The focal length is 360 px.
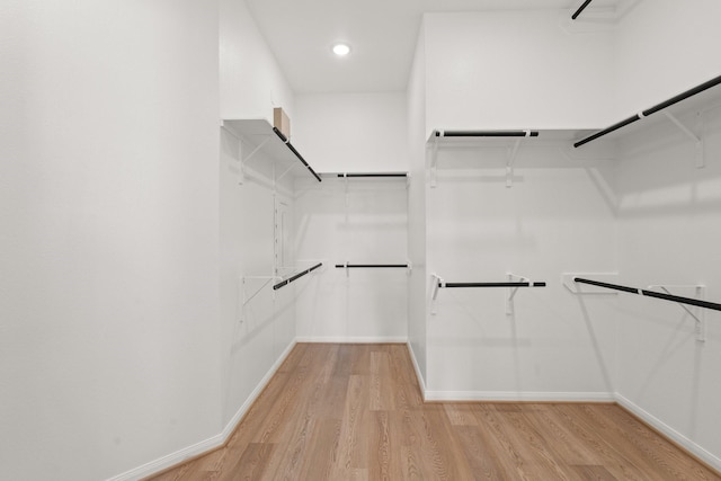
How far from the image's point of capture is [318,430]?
2230 mm

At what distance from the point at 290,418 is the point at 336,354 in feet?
4.46

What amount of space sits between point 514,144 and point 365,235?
1988 millimetres

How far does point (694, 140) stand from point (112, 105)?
2.93m

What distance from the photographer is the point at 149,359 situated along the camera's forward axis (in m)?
1.82

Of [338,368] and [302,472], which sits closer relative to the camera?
[302,472]

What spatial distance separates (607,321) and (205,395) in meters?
2.71

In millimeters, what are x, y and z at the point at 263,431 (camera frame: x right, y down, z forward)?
(-599, 1177, 2215)

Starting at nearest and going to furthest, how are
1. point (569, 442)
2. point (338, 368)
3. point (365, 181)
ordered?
point (569, 442), point (338, 368), point (365, 181)

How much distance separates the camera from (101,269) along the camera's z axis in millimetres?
1642

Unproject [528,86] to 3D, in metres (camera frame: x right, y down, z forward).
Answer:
(1.20, -1.10, 2.57)

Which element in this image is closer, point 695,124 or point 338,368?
point 695,124

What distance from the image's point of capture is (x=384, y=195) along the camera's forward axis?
4.12m

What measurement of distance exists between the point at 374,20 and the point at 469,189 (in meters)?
1.50

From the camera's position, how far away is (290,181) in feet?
12.7

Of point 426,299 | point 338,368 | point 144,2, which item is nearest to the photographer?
point 144,2

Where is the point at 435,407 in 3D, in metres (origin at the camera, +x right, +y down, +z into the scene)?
(0.53, 1.18, 2.54)

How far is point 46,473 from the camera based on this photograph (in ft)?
4.75

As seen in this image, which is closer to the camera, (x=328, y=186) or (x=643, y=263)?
(x=643, y=263)

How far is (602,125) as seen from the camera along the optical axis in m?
2.48

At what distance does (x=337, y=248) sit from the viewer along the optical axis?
4.15 m

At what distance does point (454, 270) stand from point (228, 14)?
7.35 feet

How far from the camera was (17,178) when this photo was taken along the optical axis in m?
1.35
